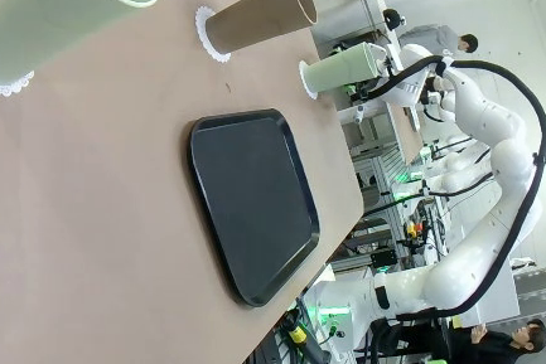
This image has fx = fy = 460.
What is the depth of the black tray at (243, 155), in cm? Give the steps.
Actual span ~ 26.1 cm
Edges: (229, 115), (283, 282)
Span in pixels = sqrt((283 - 229)**2 + (282 - 115)**2) = 176 px
Depth = focal length * actual span / span in pixels = 460 * 26.1 / 176 = 68.2 cm
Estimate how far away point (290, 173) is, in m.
0.825
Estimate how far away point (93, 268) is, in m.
0.378
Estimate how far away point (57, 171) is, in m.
0.360
